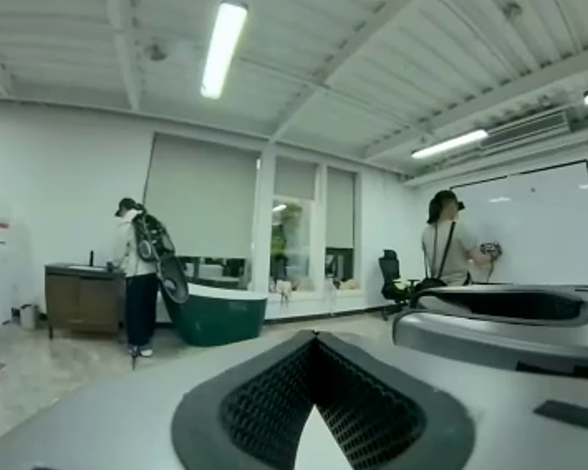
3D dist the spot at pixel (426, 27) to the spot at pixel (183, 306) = 11.1 feet
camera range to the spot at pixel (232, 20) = 4.2 feet
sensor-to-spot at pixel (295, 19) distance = 5.2 feet
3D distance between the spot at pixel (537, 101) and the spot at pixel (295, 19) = 9.7 feet
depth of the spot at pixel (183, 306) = 8.1 feet
